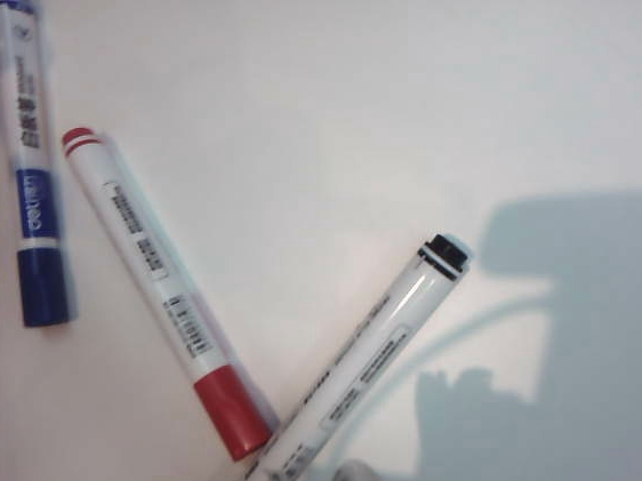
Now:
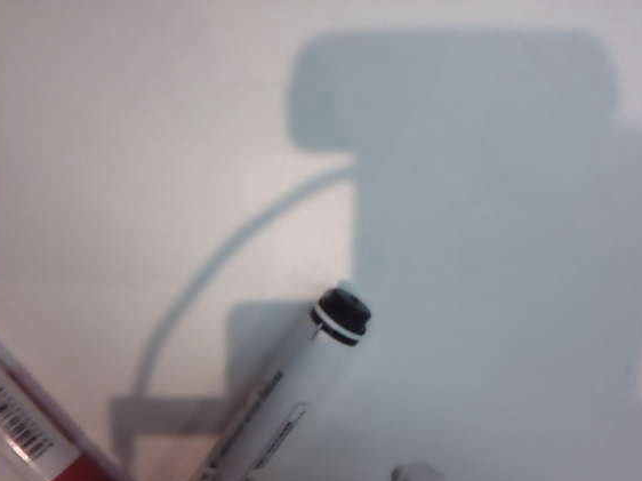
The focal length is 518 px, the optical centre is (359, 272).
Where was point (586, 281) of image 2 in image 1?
out of view
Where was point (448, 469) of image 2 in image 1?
[537, 423]
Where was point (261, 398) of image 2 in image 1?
[371, 319]
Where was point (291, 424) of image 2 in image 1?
[394, 348]
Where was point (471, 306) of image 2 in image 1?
[564, 266]
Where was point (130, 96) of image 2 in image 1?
[305, 96]
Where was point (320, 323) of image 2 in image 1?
[425, 258]
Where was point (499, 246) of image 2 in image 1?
[592, 212]
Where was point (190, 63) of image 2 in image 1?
[349, 72]
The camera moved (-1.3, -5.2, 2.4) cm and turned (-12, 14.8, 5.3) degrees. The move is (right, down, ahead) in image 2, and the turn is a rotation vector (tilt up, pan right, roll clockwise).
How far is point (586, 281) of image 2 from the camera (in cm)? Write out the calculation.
Match in image 1: out of view, so can't triangulate
Estimated depth ≈ 14.8 cm
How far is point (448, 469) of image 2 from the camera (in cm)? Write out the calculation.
Match in image 1: (537, 423)
Lens distortion: small
Corrected for the turn = (537, 423) rotated by (12, -14.8, -5.3) degrees = (400, 296)
Disparity in y = 296 - 469 = -173 px
Pixels from centre = 296 - 272 = 24 px
Depth = (focal length * move down - pixels from centre * move ahead) / disparity = (518 * (-5.2) - 24 * 2.4) / (-173) = (-2693.6 - 57.6) / (-173) = -2751.2 / (-173) = 15.9 cm
